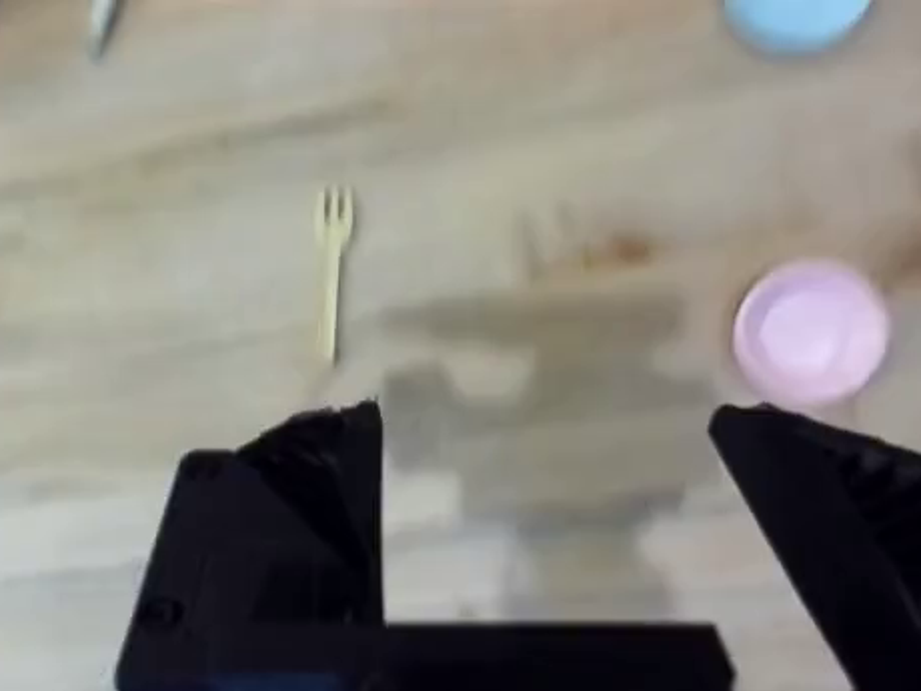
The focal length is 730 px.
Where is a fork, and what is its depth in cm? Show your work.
Pixel: (337, 197)
Edges: (334, 187), (334, 363)
Span in pixels = 363 - 187 = 176 px
Actual span ~ 11.3 cm
Depth = focal length * actual span / span in pixels = 730 * 11.3 / 176 = 46.9 cm
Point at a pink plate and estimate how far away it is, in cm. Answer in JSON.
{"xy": [813, 323], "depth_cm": 41.7}
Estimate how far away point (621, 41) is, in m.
0.44
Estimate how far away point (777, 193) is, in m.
0.43
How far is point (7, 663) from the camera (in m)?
0.50
